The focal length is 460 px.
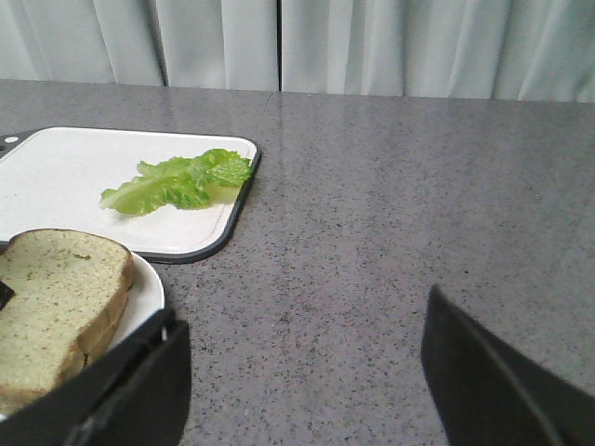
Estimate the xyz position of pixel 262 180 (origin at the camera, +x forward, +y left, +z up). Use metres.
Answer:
(0.532, 0.037, 0.037)

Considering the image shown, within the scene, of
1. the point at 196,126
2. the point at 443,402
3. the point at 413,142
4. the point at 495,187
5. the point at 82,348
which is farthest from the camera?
the point at 196,126

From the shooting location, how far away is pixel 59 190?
50.1cm

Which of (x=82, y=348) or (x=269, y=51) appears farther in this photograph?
(x=269, y=51)

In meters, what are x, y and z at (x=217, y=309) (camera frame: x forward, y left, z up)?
(0.370, 0.063, -0.079)

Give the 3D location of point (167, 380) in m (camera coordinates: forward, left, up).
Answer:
(0.101, 0.028, -0.037)

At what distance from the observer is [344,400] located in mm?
305

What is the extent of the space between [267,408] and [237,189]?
258 mm

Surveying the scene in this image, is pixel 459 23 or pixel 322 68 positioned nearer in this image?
pixel 459 23

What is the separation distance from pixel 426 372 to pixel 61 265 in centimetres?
32.0

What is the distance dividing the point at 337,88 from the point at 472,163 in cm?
28.1

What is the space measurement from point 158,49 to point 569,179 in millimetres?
625

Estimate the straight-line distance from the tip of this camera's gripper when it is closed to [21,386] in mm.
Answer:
244

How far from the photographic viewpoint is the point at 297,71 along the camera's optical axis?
744 mm

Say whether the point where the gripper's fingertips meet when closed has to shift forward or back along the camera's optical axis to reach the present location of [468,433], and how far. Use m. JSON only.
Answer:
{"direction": "back", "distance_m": 0.026}

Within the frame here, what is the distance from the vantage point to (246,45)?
2.377 feet

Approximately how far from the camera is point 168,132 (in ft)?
2.08

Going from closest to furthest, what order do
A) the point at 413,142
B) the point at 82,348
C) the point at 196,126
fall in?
the point at 82,348
the point at 413,142
the point at 196,126

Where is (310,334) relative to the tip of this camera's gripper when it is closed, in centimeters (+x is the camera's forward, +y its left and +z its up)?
(23.2, -0.9, -6.1)

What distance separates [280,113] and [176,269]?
35.3cm

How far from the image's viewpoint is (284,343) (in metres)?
0.34

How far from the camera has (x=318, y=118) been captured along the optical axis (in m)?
0.68

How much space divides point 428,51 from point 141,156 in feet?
1.49

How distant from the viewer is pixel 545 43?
677 millimetres

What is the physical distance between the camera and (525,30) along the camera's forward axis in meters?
0.67

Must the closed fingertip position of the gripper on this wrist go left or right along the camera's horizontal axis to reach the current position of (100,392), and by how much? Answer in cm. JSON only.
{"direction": "left", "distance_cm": 3.5}

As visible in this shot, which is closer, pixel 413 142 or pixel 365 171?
pixel 365 171
